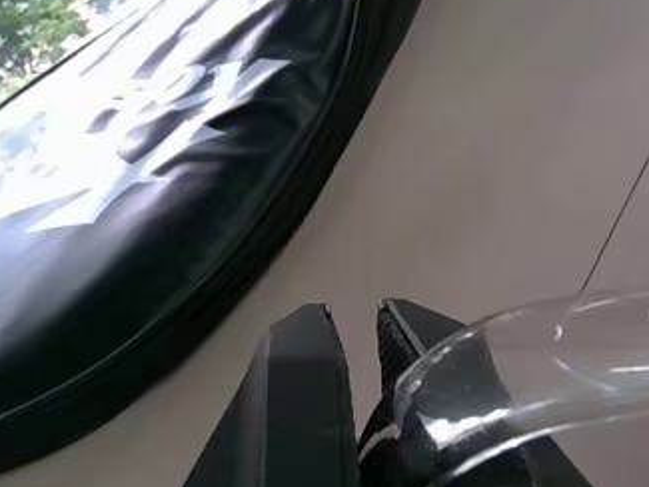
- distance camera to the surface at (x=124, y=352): 22 cm
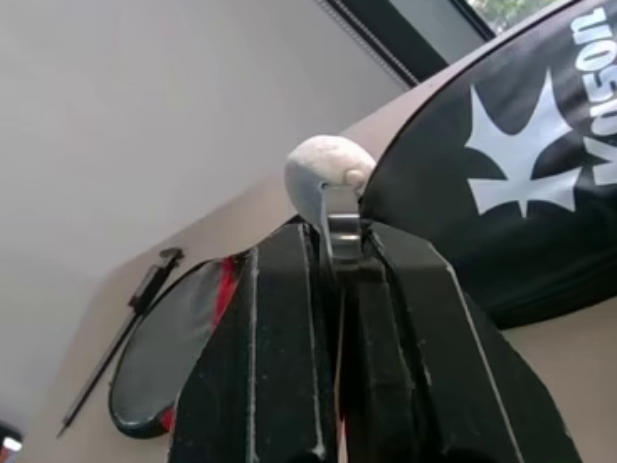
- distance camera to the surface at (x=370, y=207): 44 cm
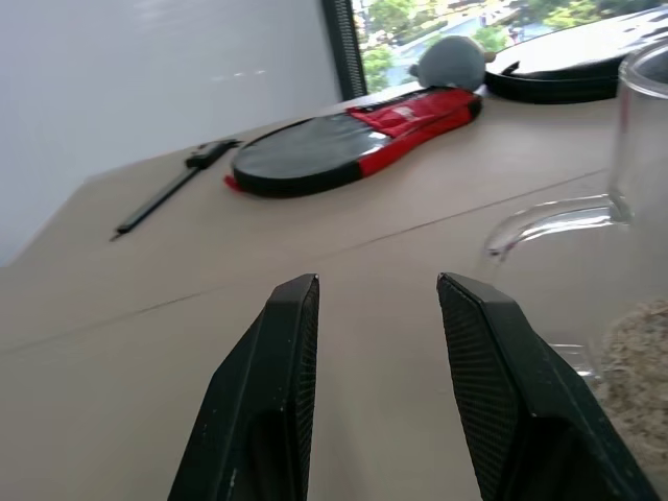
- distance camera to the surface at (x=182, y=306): 25 cm
